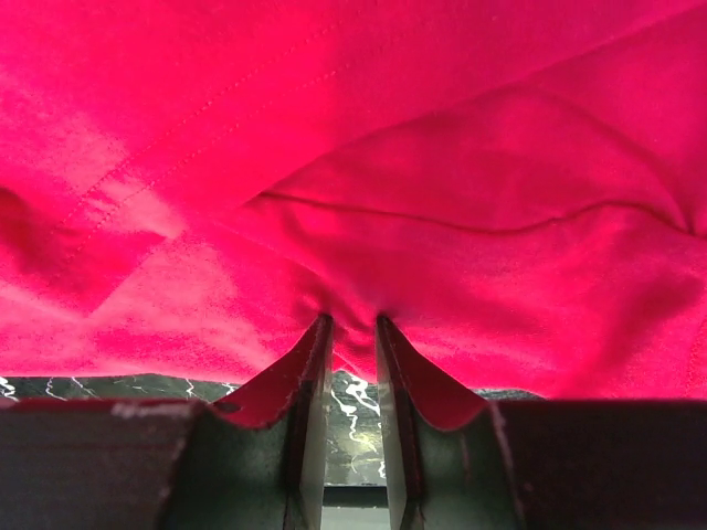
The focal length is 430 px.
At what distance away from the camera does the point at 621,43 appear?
0.256 feet

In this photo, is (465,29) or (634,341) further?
(634,341)

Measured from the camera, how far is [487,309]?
0.129 metres

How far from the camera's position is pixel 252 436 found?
5.1 cm

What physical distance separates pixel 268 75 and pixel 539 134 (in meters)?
0.058

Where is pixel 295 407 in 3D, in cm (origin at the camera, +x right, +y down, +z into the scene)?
(-1.2, 2.7, 8.4)

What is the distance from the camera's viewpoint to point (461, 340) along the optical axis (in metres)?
0.138

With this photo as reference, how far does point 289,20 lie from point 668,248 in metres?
0.098

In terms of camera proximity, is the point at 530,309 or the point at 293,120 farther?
the point at 530,309

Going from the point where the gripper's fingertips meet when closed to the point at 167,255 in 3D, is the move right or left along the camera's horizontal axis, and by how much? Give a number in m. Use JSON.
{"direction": "left", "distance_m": 0.052}

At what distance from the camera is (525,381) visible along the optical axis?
15.4 cm

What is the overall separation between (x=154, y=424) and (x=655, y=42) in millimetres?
98

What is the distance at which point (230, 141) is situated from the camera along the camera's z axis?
0.092 m

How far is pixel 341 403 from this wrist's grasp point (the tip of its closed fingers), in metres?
0.063

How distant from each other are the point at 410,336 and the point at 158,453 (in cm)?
11.2

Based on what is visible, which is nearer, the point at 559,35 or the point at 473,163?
the point at 559,35

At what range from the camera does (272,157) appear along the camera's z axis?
9.4 centimetres

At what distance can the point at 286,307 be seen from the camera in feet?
0.444

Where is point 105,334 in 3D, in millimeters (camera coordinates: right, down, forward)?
(-92, 24, 157)

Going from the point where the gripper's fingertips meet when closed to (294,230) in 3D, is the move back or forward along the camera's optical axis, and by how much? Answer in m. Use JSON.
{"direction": "back", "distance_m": 0.037}

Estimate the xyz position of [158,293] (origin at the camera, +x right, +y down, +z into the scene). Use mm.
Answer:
(-63, 7, 136)

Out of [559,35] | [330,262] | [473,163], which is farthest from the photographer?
[330,262]

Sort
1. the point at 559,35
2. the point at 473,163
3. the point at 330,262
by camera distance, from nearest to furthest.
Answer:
the point at 559,35 < the point at 473,163 < the point at 330,262

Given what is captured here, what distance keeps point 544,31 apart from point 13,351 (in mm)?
208

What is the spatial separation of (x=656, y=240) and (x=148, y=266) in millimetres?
135

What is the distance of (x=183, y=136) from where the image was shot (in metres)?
0.093

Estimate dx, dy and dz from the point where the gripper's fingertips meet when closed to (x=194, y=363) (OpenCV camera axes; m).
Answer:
(-0.058, 0.015, 0.009)
